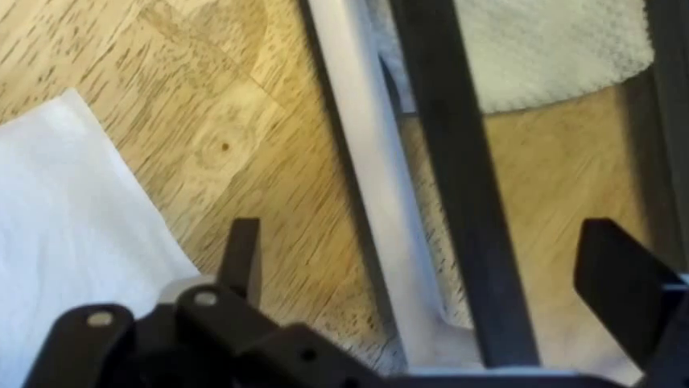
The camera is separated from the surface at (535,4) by 25.6 centimeters.
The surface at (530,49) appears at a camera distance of 26.2 centimeters.
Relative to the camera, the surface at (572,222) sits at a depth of 30.4 centimeters.
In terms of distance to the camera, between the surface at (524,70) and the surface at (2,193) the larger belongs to the surface at (524,70).
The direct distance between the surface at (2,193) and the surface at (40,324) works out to 4.5 centimeters.
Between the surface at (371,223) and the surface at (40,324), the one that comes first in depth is the surface at (40,324).
